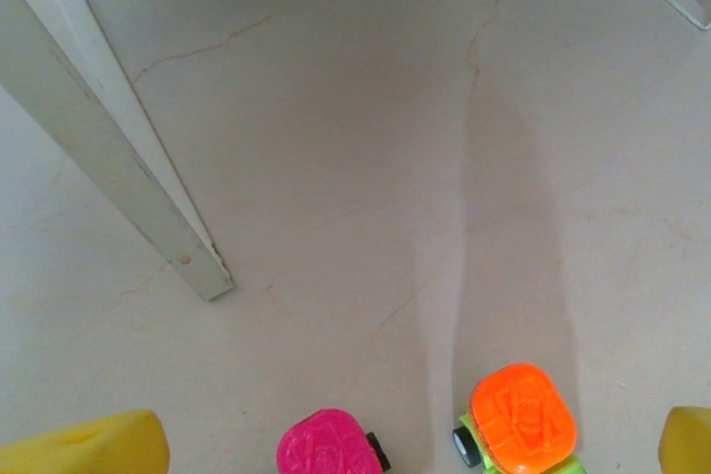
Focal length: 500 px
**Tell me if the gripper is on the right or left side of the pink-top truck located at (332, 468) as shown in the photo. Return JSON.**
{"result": "right"}

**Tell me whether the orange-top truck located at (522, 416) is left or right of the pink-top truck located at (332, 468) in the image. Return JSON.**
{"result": "right"}

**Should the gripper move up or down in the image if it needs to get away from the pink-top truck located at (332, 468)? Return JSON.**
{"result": "up"}

